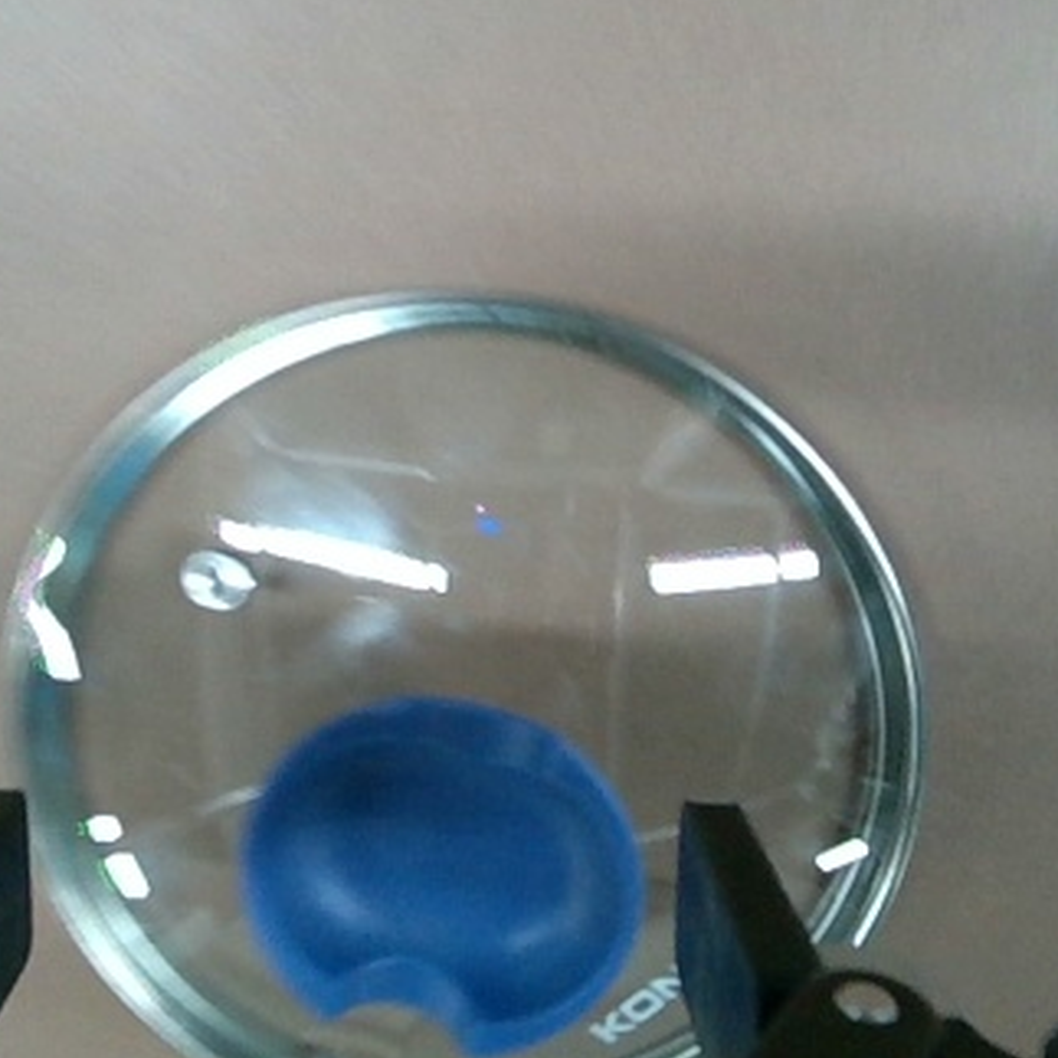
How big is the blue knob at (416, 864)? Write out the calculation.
Real size ≈ 6.2 cm
Endpoints: (246, 819), (641, 924)
Size in the image = √((641 − 246)² + (924 − 819)²) = 409 px
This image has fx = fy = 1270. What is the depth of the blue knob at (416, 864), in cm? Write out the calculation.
Distance from the camera = focal length × real size ÷ size in the image = 1270 × 6.2 ÷ 409 = 19.3 cm
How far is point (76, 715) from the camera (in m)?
0.25
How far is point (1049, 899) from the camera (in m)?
0.24
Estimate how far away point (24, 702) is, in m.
0.25
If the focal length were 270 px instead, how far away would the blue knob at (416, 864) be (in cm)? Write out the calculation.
Distance from the camera = focal length × real size ÷ size in the image = 270 × 6.2 ÷ 409 = 4.1 cm
